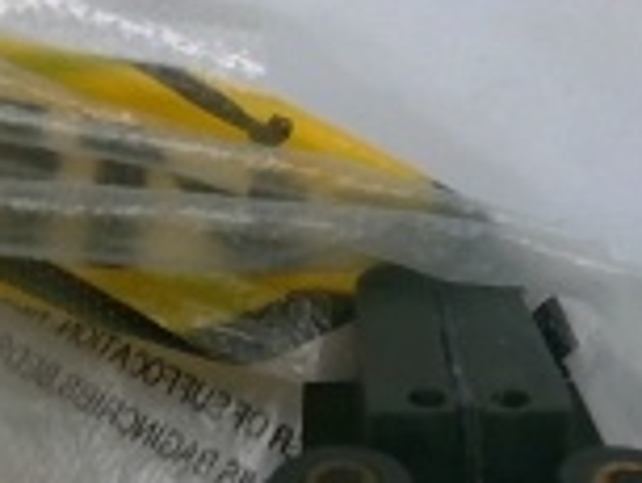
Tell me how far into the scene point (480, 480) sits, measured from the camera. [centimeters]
Point (480, 480) sits about 7.6 cm away.
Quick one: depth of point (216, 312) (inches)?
Around 3.7 in.
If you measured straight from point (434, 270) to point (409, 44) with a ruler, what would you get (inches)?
About 1.9 in apart.
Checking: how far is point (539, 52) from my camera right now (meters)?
The depth is 0.131 m.
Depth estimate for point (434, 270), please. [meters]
Close to 0.097 m.
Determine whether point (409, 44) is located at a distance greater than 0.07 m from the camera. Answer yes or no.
yes
